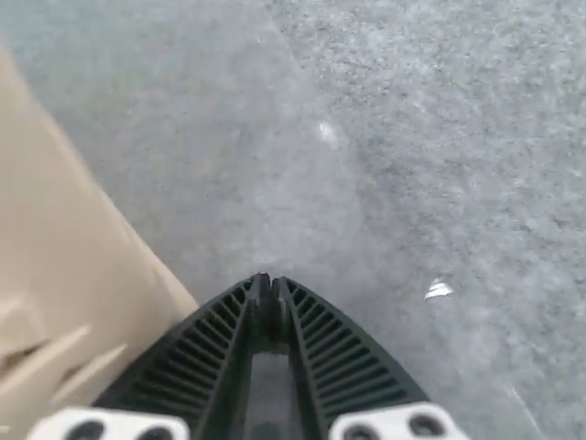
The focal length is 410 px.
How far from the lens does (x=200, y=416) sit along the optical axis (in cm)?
8.0

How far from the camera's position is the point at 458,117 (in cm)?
17.6

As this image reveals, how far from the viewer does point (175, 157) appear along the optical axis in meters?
0.159

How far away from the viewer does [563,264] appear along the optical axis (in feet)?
0.481

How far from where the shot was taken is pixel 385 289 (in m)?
0.139

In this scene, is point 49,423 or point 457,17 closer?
point 49,423

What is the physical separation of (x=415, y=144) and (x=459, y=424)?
102mm

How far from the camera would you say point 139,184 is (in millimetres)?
152

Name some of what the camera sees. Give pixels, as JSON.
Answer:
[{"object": "basket", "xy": [63, 274]}]

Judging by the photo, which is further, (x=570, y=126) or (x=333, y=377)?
(x=570, y=126)

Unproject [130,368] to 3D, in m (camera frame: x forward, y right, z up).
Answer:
(0.090, -0.037, -0.032)

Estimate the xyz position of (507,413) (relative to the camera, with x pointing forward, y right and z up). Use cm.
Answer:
(12.3, 6.1, -5.7)

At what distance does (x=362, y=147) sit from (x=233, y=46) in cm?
7.7

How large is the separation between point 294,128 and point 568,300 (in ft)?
0.383

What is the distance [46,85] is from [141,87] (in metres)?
0.039

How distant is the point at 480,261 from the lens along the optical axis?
145 mm

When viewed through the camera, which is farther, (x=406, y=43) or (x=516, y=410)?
(x=406, y=43)

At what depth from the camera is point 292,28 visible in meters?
0.196
